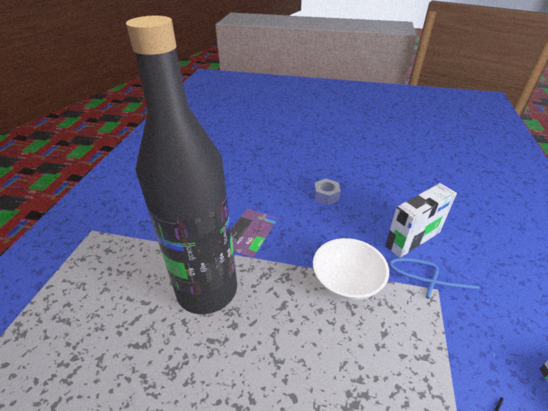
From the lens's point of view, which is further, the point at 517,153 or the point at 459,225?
the point at 517,153

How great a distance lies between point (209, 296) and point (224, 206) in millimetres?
116

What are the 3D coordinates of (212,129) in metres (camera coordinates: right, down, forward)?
(-0.131, -0.160, 0.741)

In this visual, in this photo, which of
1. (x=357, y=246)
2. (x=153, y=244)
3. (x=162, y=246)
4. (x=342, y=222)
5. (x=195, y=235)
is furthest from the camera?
(x=342, y=222)

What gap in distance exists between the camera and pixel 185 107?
0.276m

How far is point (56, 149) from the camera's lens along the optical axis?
210.0 centimetres

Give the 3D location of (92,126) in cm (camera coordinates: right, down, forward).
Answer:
(-119.8, -52.1, 231.5)

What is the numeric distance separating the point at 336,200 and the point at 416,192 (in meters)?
0.136

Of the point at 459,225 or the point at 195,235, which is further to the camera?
the point at 459,225

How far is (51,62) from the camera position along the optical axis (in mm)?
2350

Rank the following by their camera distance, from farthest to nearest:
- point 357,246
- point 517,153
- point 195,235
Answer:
point 517,153 > point 357,246 > point 195,235

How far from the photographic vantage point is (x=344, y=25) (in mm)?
1532

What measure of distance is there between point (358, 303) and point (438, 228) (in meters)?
0.174

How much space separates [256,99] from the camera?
0.852m

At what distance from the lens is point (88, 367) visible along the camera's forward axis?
14.27 inches

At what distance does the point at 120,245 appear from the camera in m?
0.490

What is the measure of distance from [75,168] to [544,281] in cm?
211.4

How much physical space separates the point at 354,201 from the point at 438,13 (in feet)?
3.466

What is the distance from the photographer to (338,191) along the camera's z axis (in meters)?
0.550

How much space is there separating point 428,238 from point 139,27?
1.430ft

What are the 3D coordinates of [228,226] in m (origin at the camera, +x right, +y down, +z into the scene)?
(-0.046, 0.021, 0.359)

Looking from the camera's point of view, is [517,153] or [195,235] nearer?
[195,235]

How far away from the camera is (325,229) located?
20.32 inches
